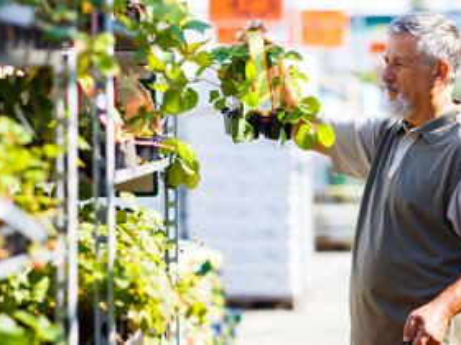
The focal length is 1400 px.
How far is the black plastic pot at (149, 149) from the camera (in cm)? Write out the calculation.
Opposite edges: (148, 137), (148, 161)
True size ≈ 5.3 cm
Size in the image = 161 − 137 = 24 px
Distance = focal length × true size ÷ size in the image = 1400 × 5.3 ÷ 24 = 309.2 cm
